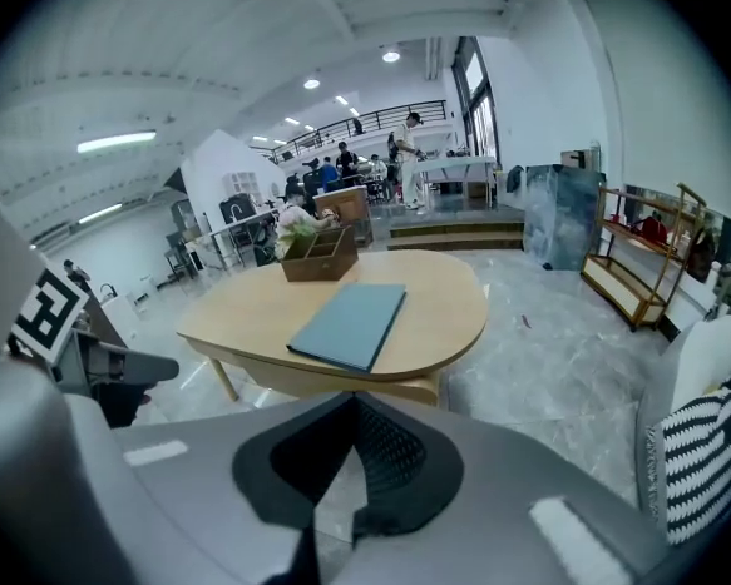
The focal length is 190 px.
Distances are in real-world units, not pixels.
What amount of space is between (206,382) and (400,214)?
301.6 cm

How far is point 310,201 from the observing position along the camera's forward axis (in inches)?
115.62

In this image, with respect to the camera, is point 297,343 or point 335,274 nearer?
point 297,343

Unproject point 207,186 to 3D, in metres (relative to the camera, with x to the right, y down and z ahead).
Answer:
(-3.216, -2.247, 2.881)

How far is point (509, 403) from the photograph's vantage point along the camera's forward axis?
1.633ft

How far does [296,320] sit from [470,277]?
388mm

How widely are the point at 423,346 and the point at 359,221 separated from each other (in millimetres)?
2200

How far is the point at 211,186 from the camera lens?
295.8cm

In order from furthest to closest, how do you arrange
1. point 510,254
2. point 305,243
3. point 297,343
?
1. point 510,254
2. point 305,243
3. point 297,343

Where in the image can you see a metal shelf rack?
(641, 262)

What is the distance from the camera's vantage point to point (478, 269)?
136.5 cm

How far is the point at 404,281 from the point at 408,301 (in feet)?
0.285

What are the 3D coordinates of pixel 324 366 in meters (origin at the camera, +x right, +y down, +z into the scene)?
(-0.058, 0.105, 0.253)

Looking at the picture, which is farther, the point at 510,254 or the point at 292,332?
the point at 510,254

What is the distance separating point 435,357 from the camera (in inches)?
9.20

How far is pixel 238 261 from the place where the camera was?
342.4 cm

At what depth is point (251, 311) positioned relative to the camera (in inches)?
17.39

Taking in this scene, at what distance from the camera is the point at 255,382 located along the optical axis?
0.762 metres
